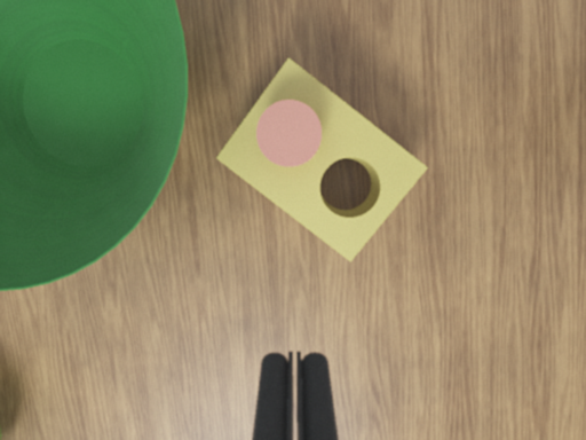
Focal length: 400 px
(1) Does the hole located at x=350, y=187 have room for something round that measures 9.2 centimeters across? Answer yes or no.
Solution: no
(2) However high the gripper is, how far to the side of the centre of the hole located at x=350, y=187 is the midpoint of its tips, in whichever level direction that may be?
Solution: 5.0 centimeters
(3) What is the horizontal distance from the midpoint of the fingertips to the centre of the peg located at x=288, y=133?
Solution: 7.8 centimeters
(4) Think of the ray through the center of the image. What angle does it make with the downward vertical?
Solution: 9 deg
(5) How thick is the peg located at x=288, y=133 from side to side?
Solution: 4.3 centimeters
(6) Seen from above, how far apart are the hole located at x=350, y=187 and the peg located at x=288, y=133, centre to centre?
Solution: 5.6 centimeters
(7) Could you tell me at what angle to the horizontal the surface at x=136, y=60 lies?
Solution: 54 deg
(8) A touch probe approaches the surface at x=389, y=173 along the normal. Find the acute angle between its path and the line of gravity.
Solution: 0 deg
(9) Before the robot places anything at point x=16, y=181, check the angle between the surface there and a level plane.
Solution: 55 deg
